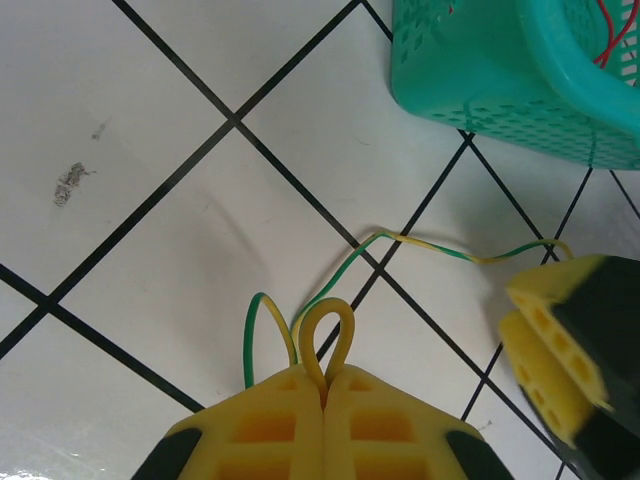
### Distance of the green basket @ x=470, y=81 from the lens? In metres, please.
0.152 m

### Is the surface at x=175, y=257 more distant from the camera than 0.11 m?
yep

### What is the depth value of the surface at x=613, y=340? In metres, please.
0.138 m

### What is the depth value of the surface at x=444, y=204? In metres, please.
0.224 m

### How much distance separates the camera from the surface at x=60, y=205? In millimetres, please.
140 mm

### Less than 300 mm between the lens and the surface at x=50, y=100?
yep

